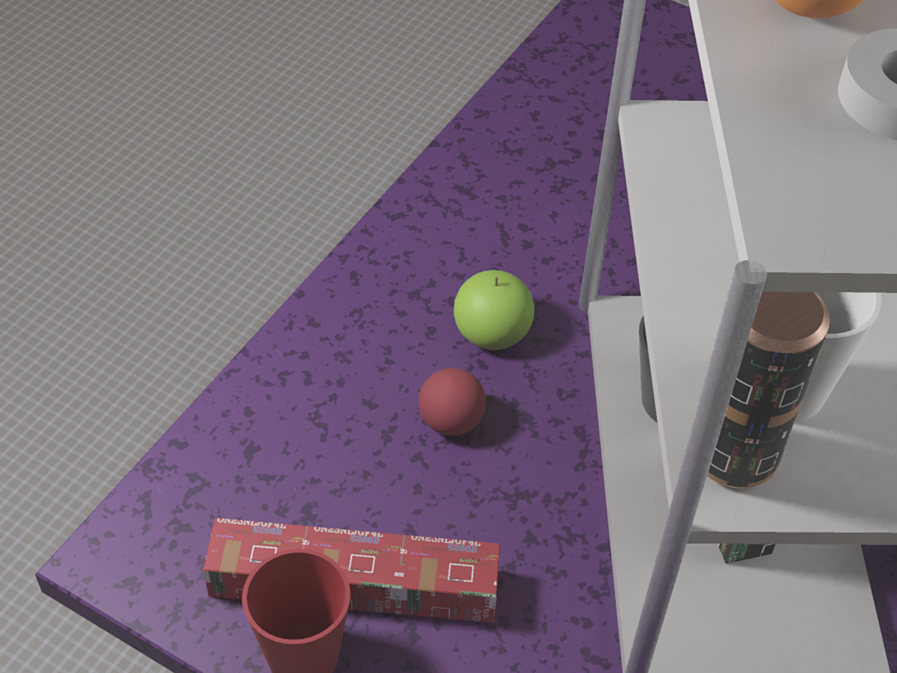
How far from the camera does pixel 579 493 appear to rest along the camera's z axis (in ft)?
3.600

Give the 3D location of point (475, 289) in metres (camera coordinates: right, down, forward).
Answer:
(0.022, -0.039, 1.153)

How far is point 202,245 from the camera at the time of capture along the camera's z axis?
2269 mm

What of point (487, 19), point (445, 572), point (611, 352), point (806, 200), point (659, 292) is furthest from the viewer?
point (487, 19)

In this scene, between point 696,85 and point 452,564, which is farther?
point 696,85

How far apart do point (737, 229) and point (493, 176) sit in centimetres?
67.7

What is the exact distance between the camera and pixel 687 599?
102.4cm

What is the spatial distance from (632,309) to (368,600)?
0.359 meters

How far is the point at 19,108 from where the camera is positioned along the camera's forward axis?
246.9 cm

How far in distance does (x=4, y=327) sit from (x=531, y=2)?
1191 millimetres

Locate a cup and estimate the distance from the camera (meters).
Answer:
(297, 610), 1.001 meters

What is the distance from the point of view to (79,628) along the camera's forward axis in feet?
5.989

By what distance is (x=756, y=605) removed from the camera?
102.3cm

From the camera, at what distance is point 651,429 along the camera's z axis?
1122 mm

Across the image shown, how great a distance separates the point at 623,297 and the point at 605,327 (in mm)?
39

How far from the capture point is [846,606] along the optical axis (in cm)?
102.4

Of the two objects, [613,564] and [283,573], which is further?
[613,564]

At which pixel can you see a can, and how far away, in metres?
(769, 387), 0.746 metres

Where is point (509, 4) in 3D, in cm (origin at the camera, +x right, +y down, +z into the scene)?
(11.7, -63.9, 269.9)
